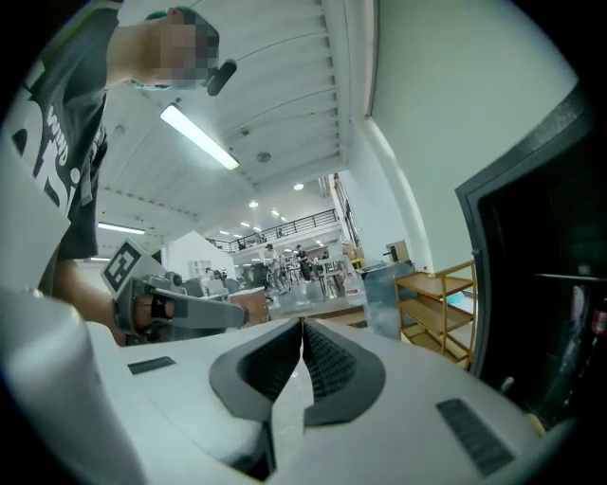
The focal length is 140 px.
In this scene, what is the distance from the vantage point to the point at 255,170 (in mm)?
2419

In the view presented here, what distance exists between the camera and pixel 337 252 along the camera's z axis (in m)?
2.991

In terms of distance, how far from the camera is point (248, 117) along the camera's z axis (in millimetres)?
1371

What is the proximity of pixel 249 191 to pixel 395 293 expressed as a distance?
297.3cm

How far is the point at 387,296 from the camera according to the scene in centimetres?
118.1

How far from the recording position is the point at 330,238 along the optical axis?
5.365 metres

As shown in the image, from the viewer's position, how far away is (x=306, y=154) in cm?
234.1

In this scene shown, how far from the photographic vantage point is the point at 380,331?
3.823ft

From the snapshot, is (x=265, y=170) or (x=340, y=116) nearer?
(x=340, y=116)

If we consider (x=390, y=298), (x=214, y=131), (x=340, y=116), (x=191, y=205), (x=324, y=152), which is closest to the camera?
(x=390, y=298)

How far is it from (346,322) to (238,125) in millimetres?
3022

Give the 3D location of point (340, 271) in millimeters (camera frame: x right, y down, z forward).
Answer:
(735, 489, 2672)

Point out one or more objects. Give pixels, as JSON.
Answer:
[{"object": "fridge", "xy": [545, 285]}]

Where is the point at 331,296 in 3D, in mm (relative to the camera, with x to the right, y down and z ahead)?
(598, 1012, 2760)

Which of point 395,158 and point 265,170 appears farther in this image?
point 265,170

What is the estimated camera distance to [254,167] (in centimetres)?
231.5

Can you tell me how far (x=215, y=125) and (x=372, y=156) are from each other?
1.965 meters

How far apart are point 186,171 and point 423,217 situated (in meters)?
3.318
